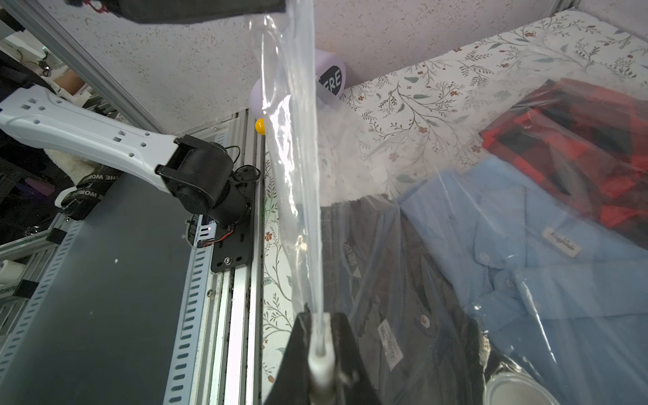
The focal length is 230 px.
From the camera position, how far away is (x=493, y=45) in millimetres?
481

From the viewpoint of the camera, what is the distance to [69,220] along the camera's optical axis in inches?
22.23

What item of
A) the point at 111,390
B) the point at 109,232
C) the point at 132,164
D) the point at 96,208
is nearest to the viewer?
the point at 132,164

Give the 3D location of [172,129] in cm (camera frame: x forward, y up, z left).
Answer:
(62.9, 17.8, 41.4)

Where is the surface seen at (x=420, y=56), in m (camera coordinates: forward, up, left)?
(0.567, 0.331, -0.249)

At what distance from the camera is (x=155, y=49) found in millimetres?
483

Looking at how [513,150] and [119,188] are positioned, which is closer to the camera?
[513,150]

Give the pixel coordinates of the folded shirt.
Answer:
[379, 273]

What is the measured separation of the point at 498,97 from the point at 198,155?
50.8cm

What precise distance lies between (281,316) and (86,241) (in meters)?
0.514

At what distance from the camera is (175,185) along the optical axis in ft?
0.969

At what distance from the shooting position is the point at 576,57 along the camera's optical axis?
406mm

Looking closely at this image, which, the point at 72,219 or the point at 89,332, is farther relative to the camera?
the point at 72,219

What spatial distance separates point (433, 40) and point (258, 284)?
0.633 metres

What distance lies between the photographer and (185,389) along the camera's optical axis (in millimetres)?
298

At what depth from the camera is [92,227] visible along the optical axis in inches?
20.76

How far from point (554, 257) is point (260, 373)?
0.364 metres

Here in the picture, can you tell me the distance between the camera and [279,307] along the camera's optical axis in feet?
1.050
